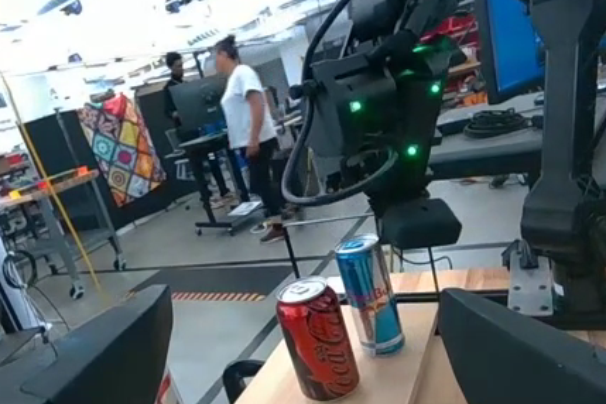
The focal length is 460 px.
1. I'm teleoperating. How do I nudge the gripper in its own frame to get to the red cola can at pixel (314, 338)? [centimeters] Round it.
4 centimetres to the right, then 21 centimetres down, then 30 centimetres forward
